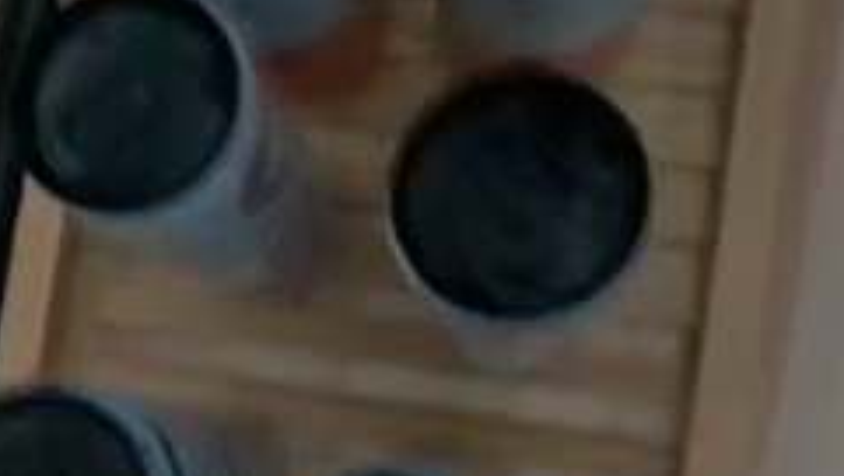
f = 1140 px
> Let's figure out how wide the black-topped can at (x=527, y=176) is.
56 millimeters.
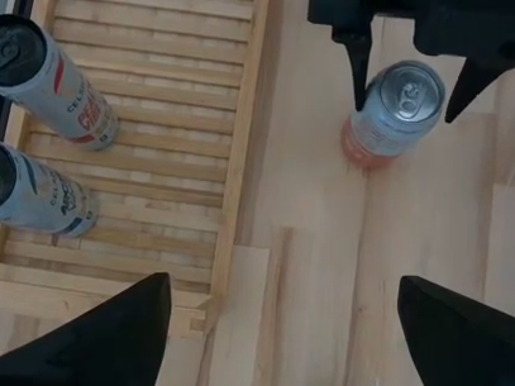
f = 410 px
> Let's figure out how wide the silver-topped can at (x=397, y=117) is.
61 millimeters.
